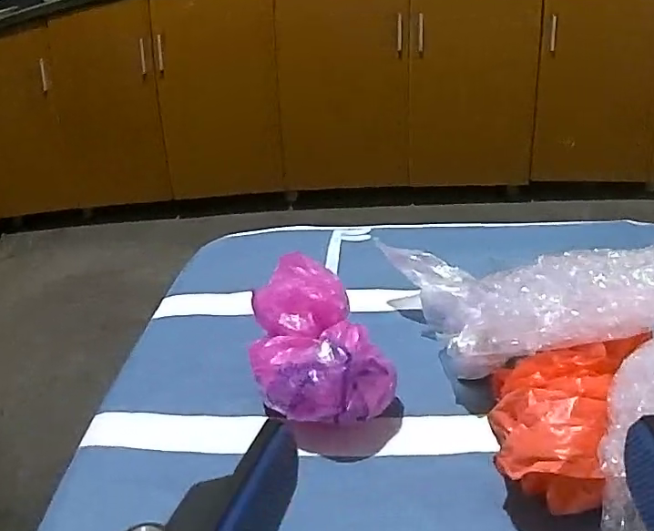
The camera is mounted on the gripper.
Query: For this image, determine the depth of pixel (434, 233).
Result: Estimated at 48.4 cm.
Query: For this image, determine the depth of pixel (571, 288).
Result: Estimated at 22.3 cm.
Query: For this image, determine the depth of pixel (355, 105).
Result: Estimated at 158.1 cm.
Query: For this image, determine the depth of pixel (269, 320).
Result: Estimated at 30.6 cm.
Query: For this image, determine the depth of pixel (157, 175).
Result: Estimated at 173.4 cm.
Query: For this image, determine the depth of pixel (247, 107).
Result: Estimated at 160.7 cm.
